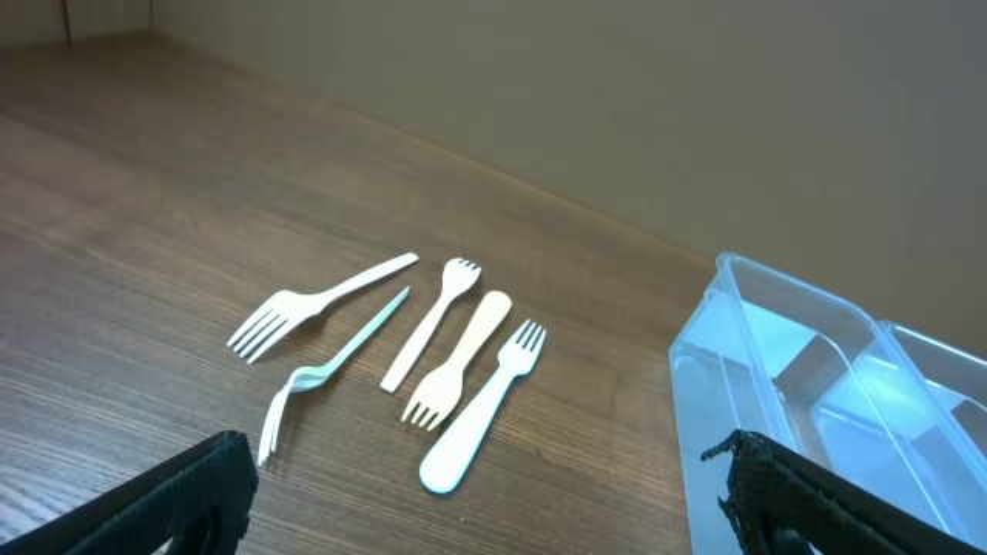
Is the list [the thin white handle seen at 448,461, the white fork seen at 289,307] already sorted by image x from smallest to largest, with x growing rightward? no
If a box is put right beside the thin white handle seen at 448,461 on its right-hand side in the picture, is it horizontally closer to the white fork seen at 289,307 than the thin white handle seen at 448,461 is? no
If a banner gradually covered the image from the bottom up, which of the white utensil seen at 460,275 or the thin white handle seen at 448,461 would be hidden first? the thin white handle
